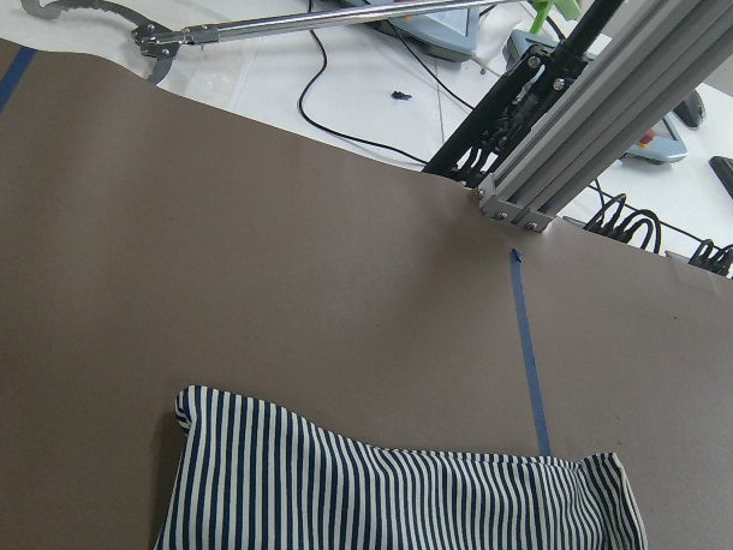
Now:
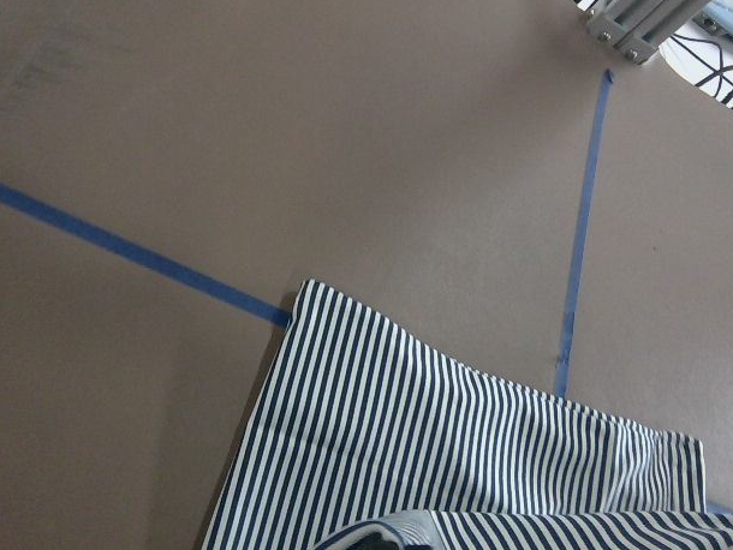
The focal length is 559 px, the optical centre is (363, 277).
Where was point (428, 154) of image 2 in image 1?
[364, 437]
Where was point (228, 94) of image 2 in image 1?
[100, 465]
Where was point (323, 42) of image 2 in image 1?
[208, 337]
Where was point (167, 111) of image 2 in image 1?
[17, 531]
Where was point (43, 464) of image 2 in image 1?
out of view
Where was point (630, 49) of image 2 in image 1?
[528, 222]
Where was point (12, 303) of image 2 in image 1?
out of view
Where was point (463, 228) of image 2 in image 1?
[430, 523]
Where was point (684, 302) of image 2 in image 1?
[669, 495]
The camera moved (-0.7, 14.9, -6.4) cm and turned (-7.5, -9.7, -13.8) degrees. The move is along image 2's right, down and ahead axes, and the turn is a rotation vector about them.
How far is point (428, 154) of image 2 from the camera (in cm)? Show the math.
In image 1: (364, 437)
Lens distortion: small
Without the rotation = (364, 437) rotated by (7.5, 9.7, 13.8) degrees = (428, 369)
Parallax in y = 369 - 154 = 215 px
Pixels from centre = 369 - 277 = 92 px
Depth = (focal length × move down - pixels from centre × move ahead) / parallax = (559 × 14.9 - 92 × (-6.4)) / 215 = (8329.1 - (-588.8)) / 215 = 8917.9 / 215 = 41.5 cm
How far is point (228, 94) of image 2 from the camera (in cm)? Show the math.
In image 1: (100, 465)
Lens distortion: small
Without the rotation = (100, 465) rotated by (7.5, 9.7, 13.8) degrees = (188, 327)
Parallax in y = 327 - 94 = 233 px
Pixels from centre = 327 - 277 = 50 px
Depth = (focal length × move down - pixels from centre × move ahead) / parallax = (559 × 14.9 - 50 × (-6.4)) / 233 = (8329.1 - (-320)) / 233 = 8649.1 / 233 = 37.1 cm
